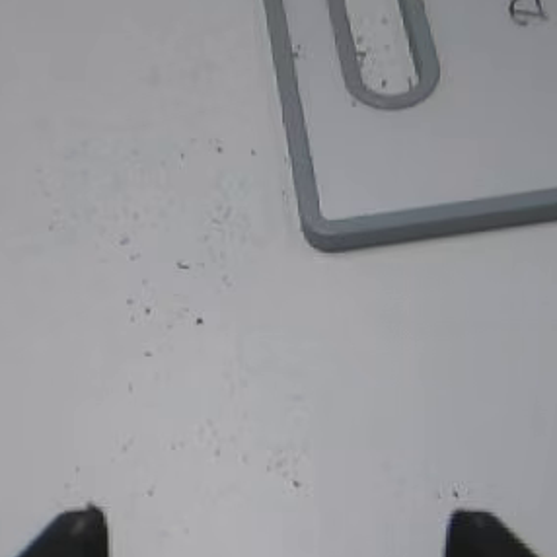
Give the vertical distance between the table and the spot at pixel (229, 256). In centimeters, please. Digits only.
0.0
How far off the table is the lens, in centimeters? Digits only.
32.5
